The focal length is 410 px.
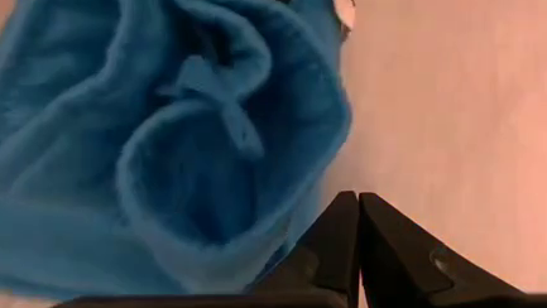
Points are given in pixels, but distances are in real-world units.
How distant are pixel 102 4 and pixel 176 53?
4.2cm

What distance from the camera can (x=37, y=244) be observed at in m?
0.150

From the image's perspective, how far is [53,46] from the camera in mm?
162

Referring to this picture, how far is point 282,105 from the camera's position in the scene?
0.126 m

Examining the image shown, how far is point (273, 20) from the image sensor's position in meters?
0.121

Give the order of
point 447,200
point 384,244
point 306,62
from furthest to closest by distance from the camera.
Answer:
point 447,200 → point 306,62 → point 384,244

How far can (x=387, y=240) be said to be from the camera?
76 mm

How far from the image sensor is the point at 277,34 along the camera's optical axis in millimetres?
122

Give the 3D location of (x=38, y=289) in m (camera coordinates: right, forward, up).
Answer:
(-0.082, 0.154, -0.048)

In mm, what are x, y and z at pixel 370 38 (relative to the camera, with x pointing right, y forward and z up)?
(52, 214, 62)

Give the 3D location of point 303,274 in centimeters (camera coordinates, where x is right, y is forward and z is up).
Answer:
(0.5, 6.4, -1.9)

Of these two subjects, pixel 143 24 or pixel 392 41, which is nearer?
pixel 143 24

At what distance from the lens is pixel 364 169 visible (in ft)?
0.576

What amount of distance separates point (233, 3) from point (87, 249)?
3.78 inches

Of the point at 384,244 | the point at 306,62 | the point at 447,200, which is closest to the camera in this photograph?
the point at 384,244

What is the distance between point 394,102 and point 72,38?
0.138 m

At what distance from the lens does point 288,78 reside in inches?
4.86

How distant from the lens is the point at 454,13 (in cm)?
22.2

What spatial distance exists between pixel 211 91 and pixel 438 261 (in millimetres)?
81

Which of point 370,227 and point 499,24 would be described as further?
point 499,24

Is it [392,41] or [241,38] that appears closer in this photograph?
[241,38]

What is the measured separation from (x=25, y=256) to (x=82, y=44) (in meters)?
0.078

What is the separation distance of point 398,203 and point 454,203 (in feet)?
0.078
